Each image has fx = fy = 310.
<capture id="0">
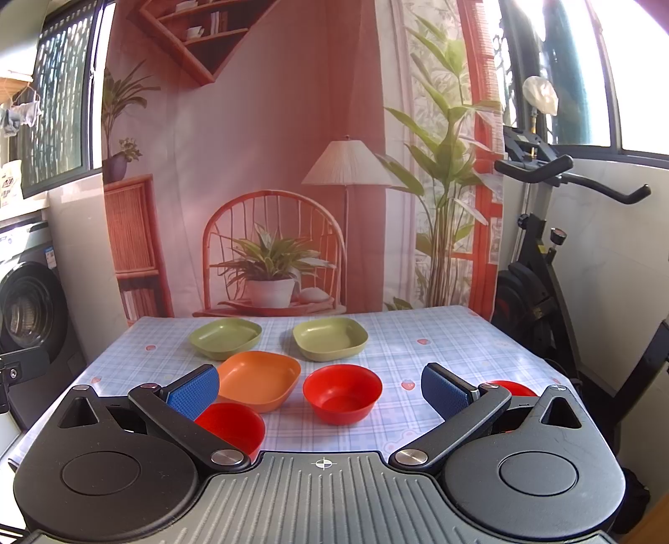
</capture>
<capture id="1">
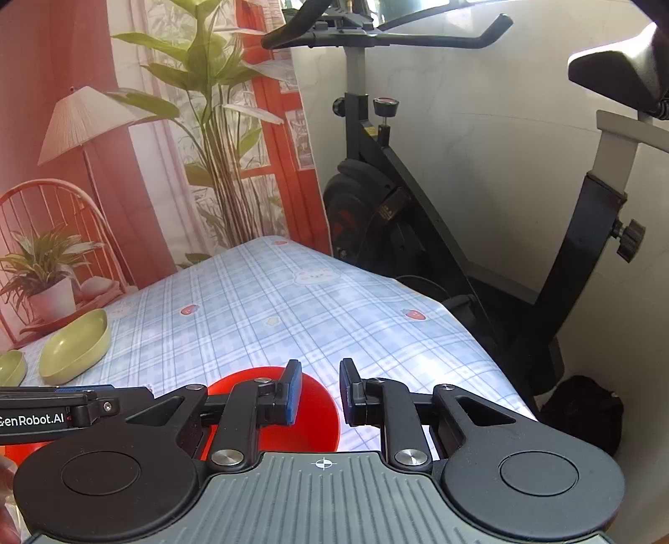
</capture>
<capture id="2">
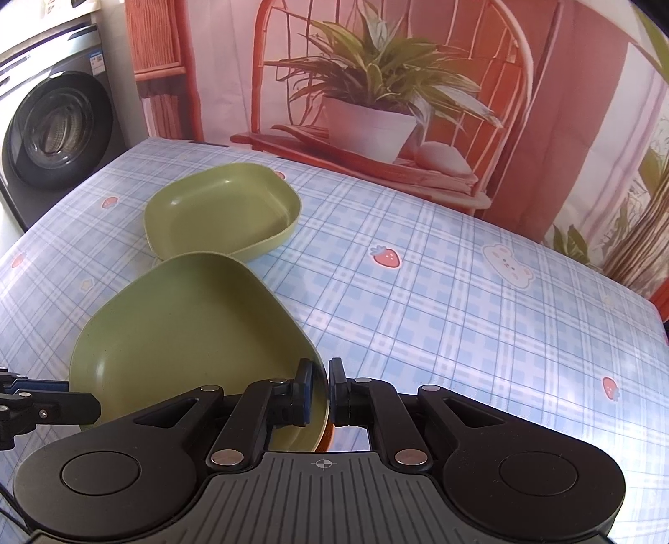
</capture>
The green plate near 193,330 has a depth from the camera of 0.17 meters.
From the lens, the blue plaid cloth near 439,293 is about 0.26 meters away.
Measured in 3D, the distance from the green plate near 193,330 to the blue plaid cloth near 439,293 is 0.20 meters.
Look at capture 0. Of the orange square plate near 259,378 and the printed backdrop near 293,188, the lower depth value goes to the orange square plate.
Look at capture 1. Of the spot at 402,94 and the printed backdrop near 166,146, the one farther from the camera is the spot at 402,94.
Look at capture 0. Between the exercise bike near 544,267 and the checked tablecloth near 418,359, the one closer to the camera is the checked tablecloth.
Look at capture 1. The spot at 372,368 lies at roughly 0.28 meters from the camera.
